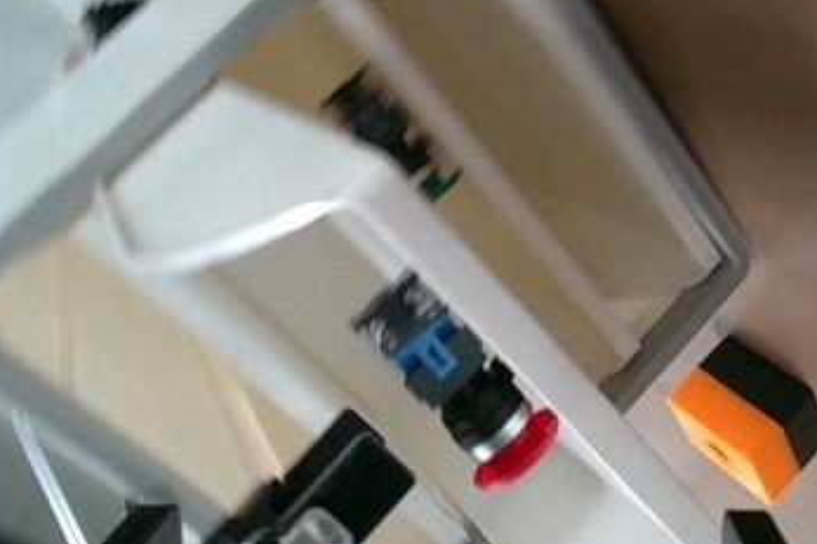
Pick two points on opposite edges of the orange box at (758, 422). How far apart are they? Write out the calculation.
Physical size ≈ 9.7 cm
Opposite edges: (696, 368), (806, 464)
Size in pixels = √((806 − 696)² + (464 − 368)²) = 146 px
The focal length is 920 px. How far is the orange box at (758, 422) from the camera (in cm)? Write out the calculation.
Depth = focal length × physical size ÷ size in pixels = 920 × 9.7 ÷ 146 = 61.1 cm
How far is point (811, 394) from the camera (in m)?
0.585
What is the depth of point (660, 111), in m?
0.456
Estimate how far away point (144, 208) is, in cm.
29.6
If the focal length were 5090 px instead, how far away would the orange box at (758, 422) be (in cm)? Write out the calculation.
Depth = focal length × physical size ÷ size in pixels = 5090 × 9.7 ÷ 146 = 338.2 cm
